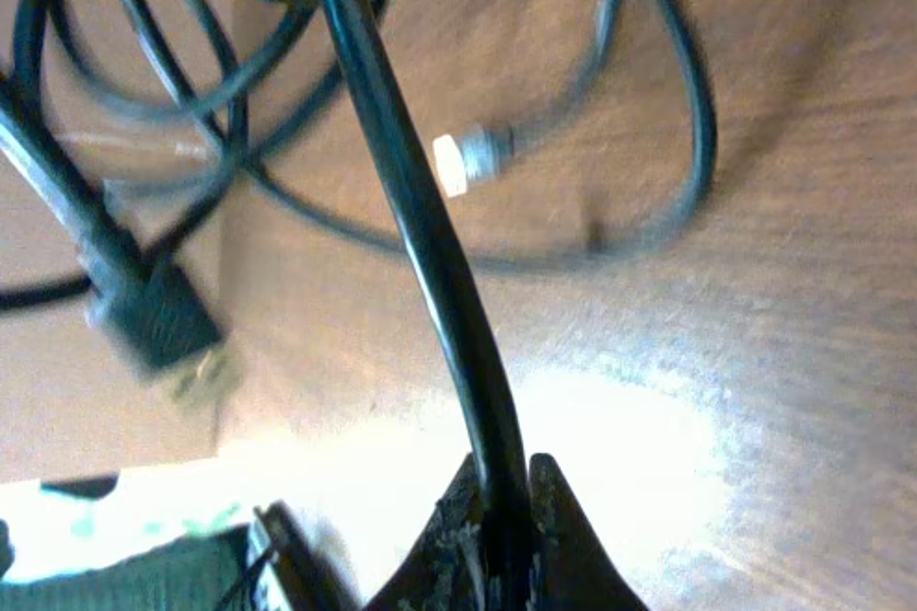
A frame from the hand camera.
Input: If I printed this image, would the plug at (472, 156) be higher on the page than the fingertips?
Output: yes
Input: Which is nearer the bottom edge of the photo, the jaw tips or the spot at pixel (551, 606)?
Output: the spot at pixel (551, 606)
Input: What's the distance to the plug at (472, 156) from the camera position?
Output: 244 mm
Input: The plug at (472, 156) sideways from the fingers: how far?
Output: 17 mm left
